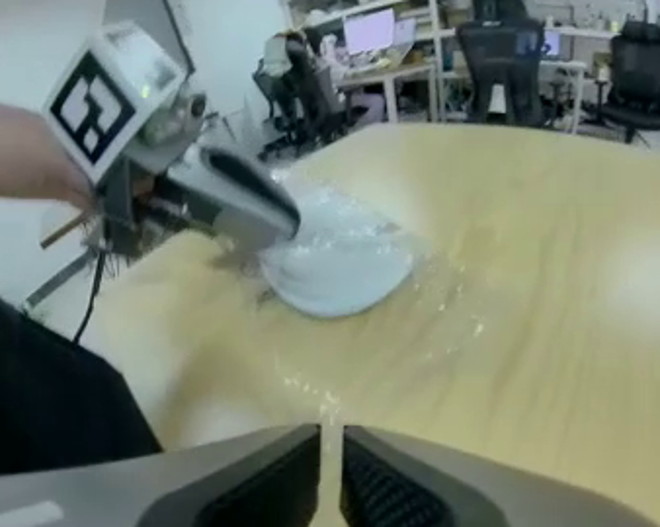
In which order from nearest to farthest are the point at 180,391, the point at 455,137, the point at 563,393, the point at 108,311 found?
the point at 563,393 < the point at 180,391 < the point at 108,311 < the point at 455,137

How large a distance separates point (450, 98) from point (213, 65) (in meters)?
2.506

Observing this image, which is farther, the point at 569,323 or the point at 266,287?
the point at 266,287

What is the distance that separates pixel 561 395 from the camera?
11.6 centimetres

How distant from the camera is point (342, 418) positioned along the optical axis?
13.7cm

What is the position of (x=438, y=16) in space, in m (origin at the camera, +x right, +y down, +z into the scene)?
(1.033, -2.412, 2.307)

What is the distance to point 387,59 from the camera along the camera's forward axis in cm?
223.5

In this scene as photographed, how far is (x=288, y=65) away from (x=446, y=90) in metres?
1.714

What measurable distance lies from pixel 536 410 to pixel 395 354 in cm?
8.0

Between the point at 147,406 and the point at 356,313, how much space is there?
154 millimetres

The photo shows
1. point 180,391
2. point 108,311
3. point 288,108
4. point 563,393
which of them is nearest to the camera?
point 563,393

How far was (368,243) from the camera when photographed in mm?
240

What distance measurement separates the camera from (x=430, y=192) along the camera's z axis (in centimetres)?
31.2

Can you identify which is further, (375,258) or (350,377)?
(375,258)

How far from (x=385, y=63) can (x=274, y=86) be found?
123.1 cm

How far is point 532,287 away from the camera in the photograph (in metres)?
0.175

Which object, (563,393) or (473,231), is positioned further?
(473,231)

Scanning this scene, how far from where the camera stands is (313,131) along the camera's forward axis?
2.443 m

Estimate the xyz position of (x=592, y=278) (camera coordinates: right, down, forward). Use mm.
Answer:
(185, 8, 167)

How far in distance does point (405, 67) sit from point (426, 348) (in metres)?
2.794

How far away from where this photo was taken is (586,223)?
212 mm

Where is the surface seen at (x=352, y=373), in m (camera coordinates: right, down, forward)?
(0.012, 0.061, 0.157)

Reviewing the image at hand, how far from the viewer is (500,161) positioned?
0.341m
